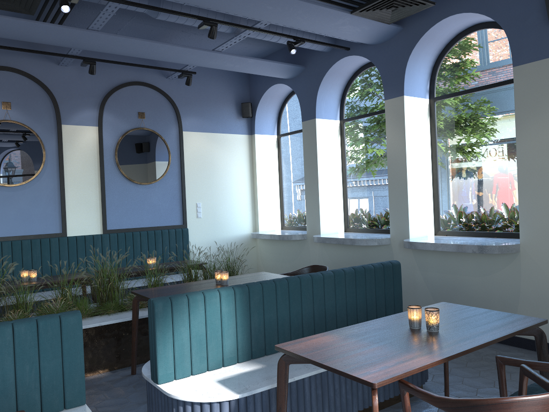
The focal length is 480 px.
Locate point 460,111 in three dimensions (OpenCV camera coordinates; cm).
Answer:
(217, -110, 554)

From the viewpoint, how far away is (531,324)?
265 centimetres

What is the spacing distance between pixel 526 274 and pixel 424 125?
7.07 feet

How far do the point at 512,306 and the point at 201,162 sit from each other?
496cm

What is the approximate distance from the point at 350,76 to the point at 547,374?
16.7 feet

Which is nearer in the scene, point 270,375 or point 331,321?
point 270,375

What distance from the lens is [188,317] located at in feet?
9.55

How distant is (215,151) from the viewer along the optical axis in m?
7.87

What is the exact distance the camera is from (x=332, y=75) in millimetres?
6740

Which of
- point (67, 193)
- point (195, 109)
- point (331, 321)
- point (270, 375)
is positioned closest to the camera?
point (270, 375)

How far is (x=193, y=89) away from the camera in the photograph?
765cm

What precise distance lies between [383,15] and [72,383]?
452 centimetres

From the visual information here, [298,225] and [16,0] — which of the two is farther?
[298,225]

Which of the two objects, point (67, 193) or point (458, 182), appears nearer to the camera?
point (458, 182)

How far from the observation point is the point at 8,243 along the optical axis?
603cm

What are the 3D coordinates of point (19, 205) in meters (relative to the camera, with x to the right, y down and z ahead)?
(-3.31, -0.01, 6.18)

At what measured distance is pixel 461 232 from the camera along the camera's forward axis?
5570 mm

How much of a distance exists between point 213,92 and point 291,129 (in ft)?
4.76

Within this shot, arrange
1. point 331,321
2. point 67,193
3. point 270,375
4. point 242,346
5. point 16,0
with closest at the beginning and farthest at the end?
1. point 270,375
2. point 242,346
3. point 331,321
4. point 16,0
5. point 67,193

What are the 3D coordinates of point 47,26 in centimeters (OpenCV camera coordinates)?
(-238, -189, 500)

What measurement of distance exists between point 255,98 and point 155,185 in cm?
229

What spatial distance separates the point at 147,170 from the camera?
7.17 meters

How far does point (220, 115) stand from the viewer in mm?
7925
